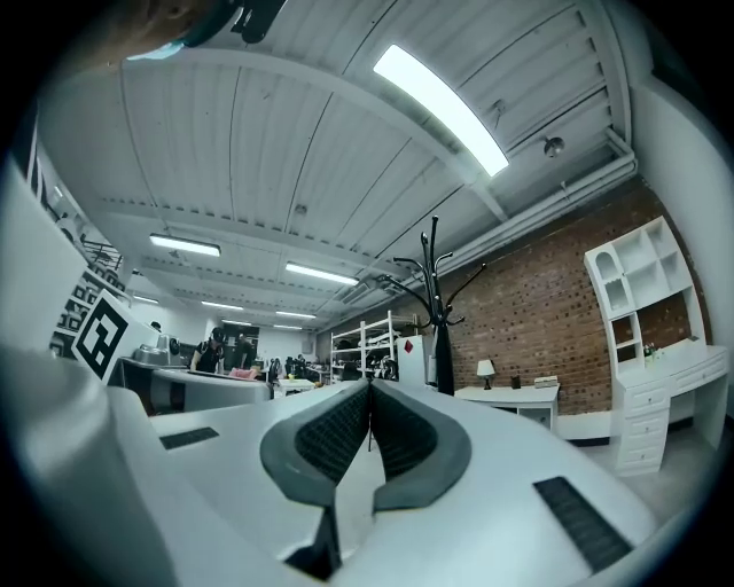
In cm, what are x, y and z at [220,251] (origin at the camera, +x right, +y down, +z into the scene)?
(-214.3, -60.5, 199.5)

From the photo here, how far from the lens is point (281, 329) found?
5.754m

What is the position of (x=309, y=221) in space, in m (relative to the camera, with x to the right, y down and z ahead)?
(-0.804, -0.951, 2.119)

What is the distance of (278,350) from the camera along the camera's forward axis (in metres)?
5.513

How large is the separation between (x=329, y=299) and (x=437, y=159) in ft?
12.774

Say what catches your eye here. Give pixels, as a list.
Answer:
- coat stand (434, 265)

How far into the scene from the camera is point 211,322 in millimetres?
4530

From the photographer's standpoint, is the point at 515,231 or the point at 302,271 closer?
the point at 515,231

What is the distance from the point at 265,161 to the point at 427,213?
1.899 m

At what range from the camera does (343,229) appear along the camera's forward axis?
2.302 metres

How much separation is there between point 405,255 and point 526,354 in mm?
2314

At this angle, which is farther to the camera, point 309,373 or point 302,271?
point 309,373

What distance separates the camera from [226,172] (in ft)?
4.164

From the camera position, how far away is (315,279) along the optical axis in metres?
3.749

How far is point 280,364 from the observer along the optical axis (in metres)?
5.509

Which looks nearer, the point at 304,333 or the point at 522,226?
the point at 522,226

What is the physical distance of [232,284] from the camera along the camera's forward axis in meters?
3.415

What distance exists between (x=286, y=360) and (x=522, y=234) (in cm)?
699.1
